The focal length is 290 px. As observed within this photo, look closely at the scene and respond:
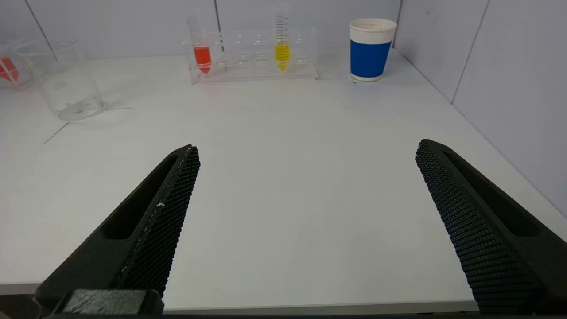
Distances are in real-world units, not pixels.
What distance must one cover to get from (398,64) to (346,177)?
372 mm

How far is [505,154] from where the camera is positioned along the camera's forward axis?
1.100ft

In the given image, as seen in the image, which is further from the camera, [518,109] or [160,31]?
[160,31]

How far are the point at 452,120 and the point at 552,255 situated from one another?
0.389m

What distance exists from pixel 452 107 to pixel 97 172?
49.3 centimetres

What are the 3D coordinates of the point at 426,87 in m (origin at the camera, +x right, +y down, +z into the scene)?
(0.240, -0.130, 0.491)

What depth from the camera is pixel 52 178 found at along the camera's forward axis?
33.5 centimetres

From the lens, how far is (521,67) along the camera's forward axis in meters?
0.309

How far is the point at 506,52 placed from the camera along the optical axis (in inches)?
12.94

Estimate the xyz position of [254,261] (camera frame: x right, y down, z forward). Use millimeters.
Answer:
(-26, 82, 239)

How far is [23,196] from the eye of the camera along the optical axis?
0.312 meters

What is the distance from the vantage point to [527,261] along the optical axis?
0.218ft

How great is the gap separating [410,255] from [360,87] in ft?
1.090

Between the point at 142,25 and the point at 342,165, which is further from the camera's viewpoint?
the point at 142,25

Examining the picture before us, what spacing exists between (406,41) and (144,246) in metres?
0.654

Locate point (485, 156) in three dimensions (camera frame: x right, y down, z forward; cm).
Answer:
(23.6, -0.8, 33.9)

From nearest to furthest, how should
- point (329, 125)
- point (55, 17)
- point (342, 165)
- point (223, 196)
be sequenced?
1. point (223, 196)
2. point (342, 165)
3. point (329, 125)
4. point (55, 17)

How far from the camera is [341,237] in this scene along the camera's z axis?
255mm

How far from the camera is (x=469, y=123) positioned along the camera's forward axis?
39.8 cm

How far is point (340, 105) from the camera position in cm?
45.0

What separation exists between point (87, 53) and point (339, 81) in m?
0.592

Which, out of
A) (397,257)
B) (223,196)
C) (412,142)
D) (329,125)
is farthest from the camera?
(329,125)

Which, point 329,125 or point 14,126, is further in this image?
point 14,126
